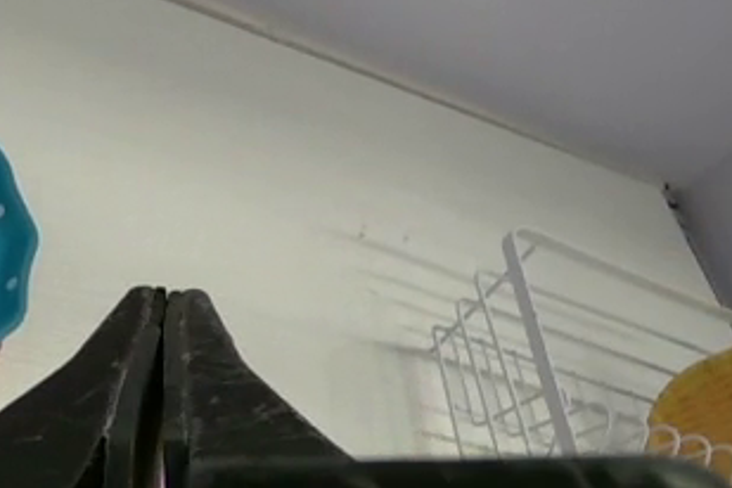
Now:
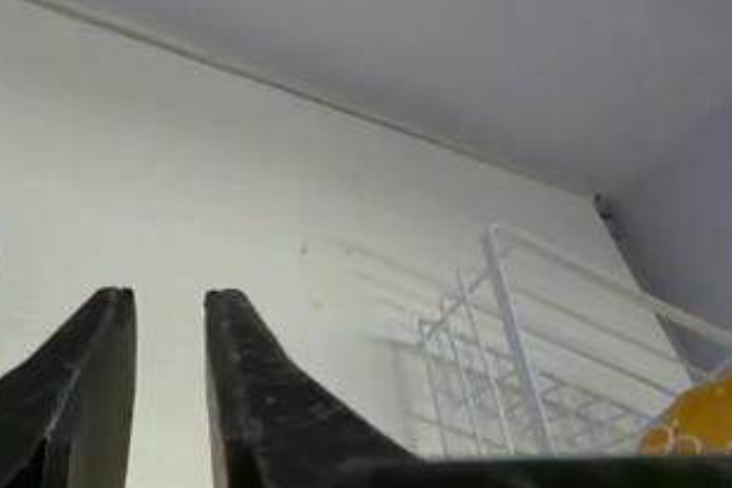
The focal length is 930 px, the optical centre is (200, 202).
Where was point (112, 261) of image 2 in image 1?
[166, 243]
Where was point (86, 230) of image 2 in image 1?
[139, 209]
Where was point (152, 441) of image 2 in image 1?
hidden
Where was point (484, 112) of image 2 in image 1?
[550, 95]
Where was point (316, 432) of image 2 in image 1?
on the gripper
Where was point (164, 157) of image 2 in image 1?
[220, 135]
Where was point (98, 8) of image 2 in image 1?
out of view
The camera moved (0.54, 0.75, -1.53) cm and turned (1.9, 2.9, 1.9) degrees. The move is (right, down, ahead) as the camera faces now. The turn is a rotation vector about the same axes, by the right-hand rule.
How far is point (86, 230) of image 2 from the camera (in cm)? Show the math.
Same point in image 1: (139, 209)
Lens distortion: small
Corrected for the turn = (139, 209) rotated by (-1.9, -2.9, -1.9) degrees = (92, 243)
Parallax in y = 243 - 230 = 13 px
Pixels from centre = 243 - 202 = 41 px
Depth = (focal length * move down - pixels from centre * move ahead) / parallax = (930 * 0.75 - 41 * (-1.53)) / 13 = (697.5 - (-62.73)) / 13 = 760.23 / 13 = 58.5 cm
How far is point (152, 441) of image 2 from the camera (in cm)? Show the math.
Same point in image 1: hidden, so can't triangulate
Estimated depth ~ 50.3 cm
